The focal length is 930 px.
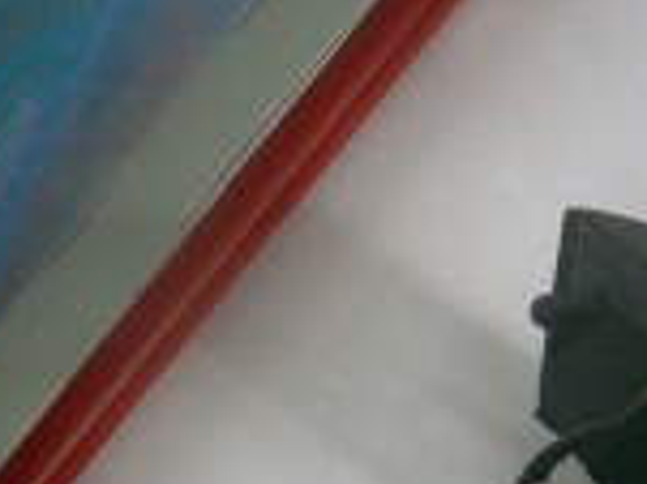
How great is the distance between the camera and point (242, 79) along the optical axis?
117 millimetres

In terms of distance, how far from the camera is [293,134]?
5.86 inches

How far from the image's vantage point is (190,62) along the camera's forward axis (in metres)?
0.11

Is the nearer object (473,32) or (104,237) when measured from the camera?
(104,237)

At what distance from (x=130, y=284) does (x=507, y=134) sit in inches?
2.48

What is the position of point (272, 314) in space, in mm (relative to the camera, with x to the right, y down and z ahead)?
(-8, 11, 147)

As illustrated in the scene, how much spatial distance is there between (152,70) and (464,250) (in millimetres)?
56

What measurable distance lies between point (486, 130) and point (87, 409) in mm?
75

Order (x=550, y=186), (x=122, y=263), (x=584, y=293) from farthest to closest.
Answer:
1. (x=550, y=186)
2. (x=122, y=263)
3. (x=584, y=293)

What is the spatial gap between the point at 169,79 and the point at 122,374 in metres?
0.05

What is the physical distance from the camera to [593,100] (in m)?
0.15

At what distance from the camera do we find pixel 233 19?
0.11 meters

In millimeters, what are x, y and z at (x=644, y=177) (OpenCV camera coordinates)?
(44, -9, 140)

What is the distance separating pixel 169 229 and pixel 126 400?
3.7 centimetres

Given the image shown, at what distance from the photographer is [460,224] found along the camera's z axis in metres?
0.14

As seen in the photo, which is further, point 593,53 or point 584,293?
point 593,53

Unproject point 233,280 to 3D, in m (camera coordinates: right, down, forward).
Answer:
(-0.015, 0.006, 0.151)

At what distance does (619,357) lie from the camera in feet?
0.30

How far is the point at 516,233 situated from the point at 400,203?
0.058 feet

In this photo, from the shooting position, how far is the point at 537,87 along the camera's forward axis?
14.9cm

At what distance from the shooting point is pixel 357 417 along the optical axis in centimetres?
13.8

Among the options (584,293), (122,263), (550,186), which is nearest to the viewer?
(584,293)
